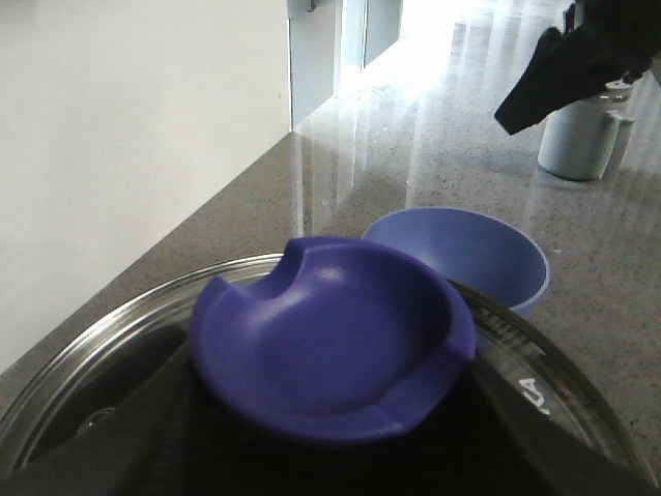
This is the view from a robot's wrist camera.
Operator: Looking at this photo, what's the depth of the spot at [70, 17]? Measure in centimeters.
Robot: 36.2 centimeters
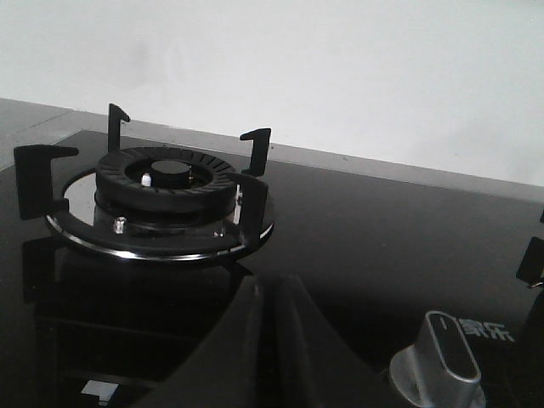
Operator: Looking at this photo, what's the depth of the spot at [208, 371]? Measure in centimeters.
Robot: 6.7 centimeters
